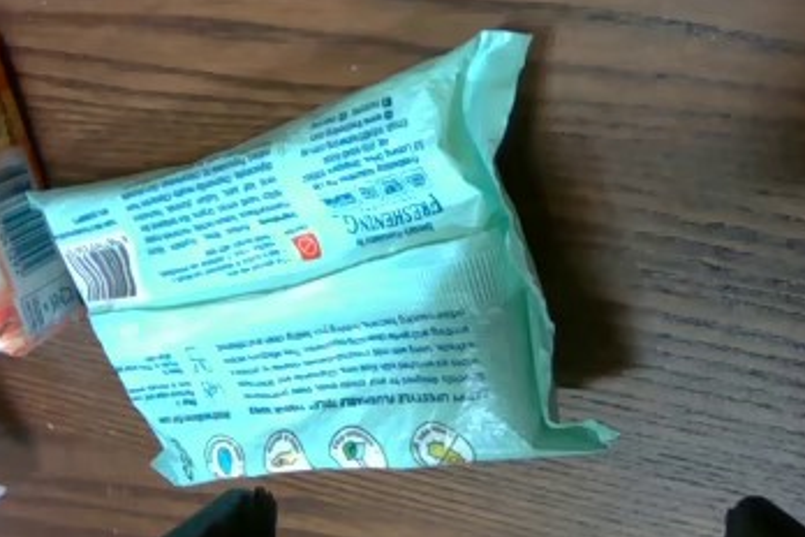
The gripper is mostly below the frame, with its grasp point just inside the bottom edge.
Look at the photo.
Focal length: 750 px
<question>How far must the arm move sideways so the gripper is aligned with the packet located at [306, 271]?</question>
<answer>Left: 3.7 cm.</answer>
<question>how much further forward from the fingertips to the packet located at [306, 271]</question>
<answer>5.6 cm.</answer>
